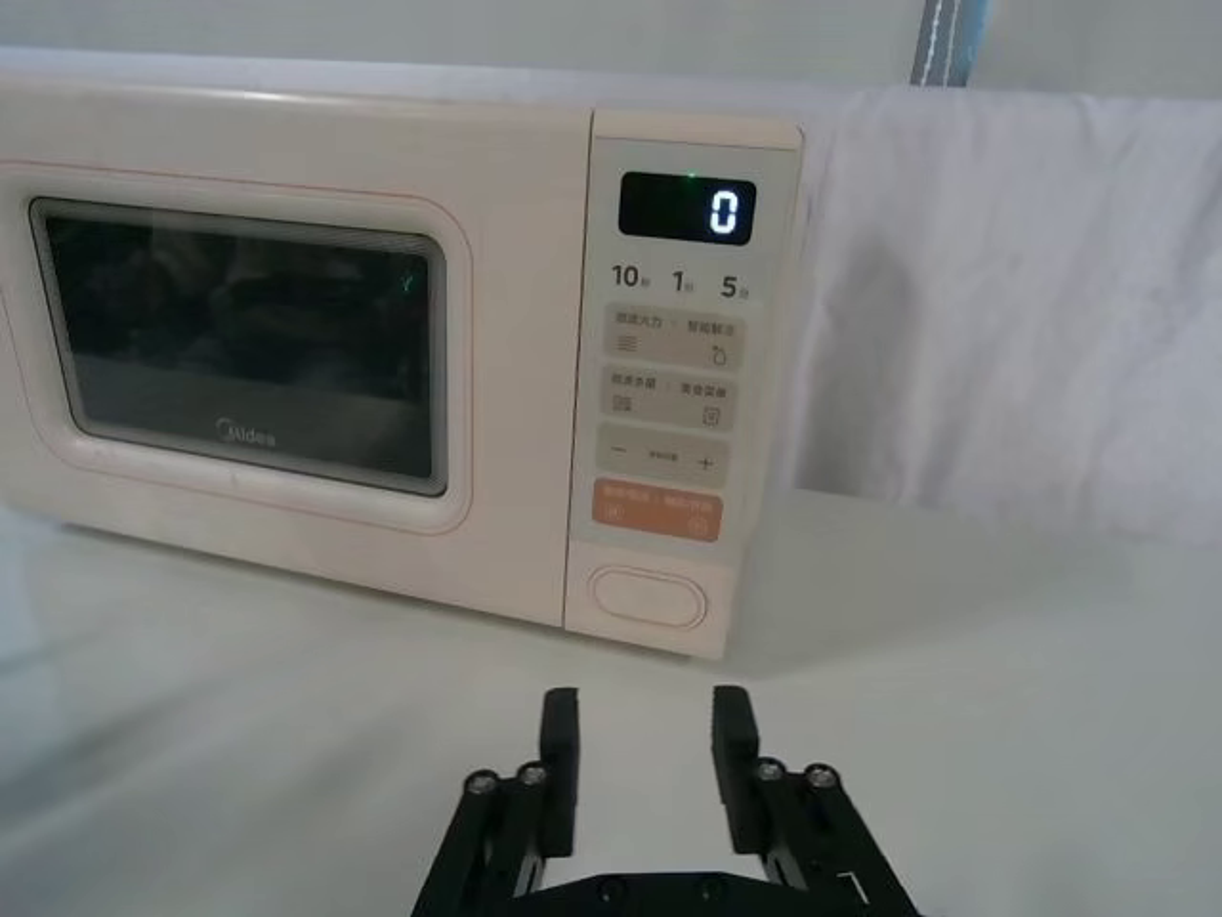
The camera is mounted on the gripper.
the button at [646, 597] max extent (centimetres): 6
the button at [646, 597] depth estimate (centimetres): 36
